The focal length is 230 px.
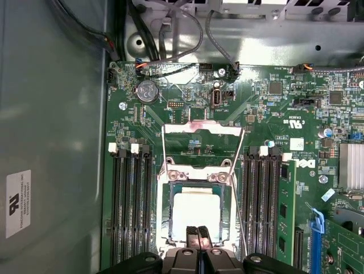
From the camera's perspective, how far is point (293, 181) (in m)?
0.182

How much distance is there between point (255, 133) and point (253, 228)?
8.9cm

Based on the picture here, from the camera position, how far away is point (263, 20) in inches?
9.04

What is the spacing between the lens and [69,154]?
0.159 m

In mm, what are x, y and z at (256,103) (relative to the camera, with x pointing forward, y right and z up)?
(216, 72, 35)

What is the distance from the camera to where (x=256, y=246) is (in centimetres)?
21.1

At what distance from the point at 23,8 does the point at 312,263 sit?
288 millimetres

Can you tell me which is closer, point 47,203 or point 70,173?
point 47,203

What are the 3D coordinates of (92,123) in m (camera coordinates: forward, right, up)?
(0.196, -0.078, 0.014)

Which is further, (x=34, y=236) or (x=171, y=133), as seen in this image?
(x=171, y=133)

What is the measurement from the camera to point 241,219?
21.2cm

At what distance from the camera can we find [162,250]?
21.1 cm

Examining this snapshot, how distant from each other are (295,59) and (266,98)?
0.056 m

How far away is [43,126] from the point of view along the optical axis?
12.8cm

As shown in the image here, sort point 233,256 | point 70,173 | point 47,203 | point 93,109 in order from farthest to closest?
point 93,109, point 70,173, point 47,203, point 233,256

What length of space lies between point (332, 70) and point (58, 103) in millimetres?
238

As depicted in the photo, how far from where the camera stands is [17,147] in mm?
108
